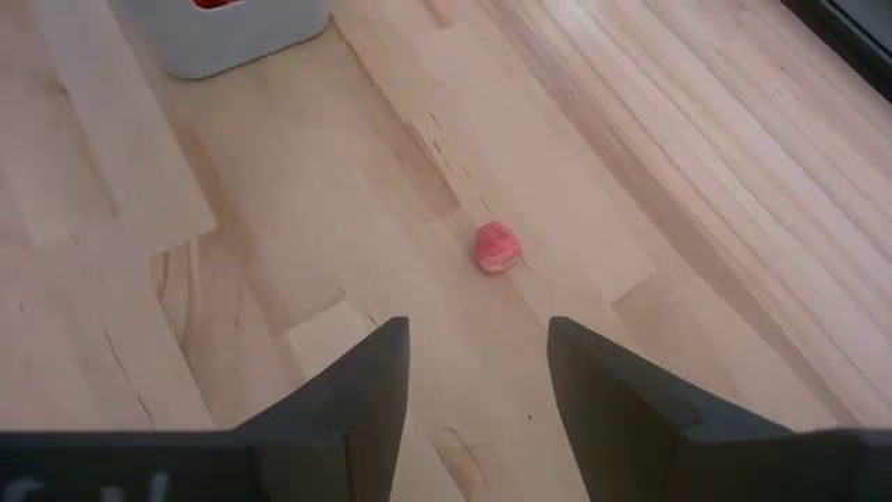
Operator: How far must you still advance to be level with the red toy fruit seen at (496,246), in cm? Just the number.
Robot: 16.0
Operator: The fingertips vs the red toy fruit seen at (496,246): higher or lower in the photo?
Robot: lower
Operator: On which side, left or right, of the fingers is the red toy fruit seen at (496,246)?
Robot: right
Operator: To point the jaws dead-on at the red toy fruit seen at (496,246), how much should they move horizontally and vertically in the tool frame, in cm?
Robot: right by 2.1 / down by 3.6
